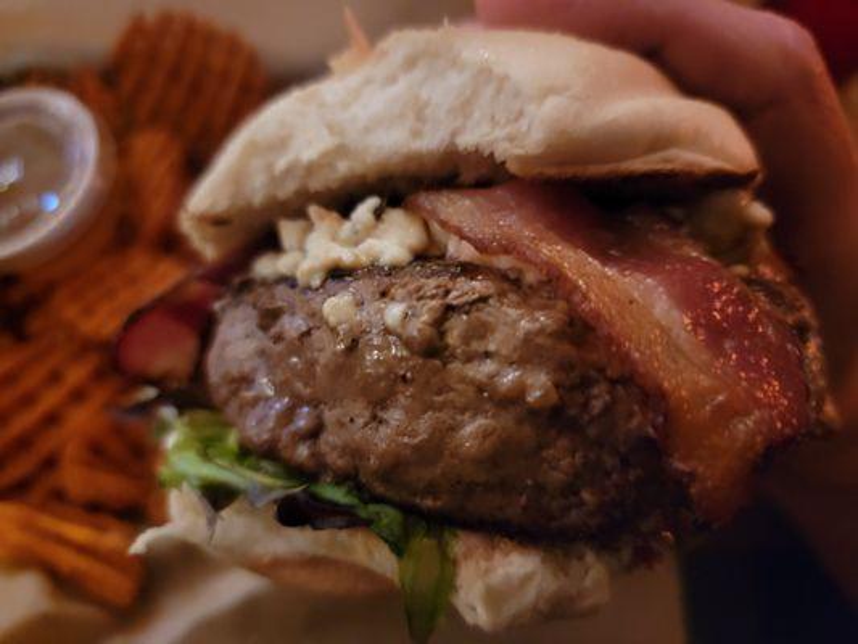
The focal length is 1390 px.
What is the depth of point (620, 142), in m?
0.23
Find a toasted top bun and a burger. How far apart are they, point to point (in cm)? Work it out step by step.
Toasted top bun: pixel (466, 129), depth ~ 23.7 cm
Burger: pixel (475, 330), depth ~ 22.8 cm
Offset across the image ~ 3.4 cm
Depth offset = 23.7 - 22.8 = 0.9 cm
Total distance = sqrt(offset across the image**2 + depth offset**2) = sqrt(3.4**2 + 0.9**2) = 3.5 cm
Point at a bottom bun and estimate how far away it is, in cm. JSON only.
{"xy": [374, 567], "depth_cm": 24.1}
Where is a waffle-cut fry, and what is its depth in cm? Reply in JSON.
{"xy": [108, 293], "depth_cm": 36.9}
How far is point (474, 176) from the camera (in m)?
0.25
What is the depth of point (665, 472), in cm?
22.0
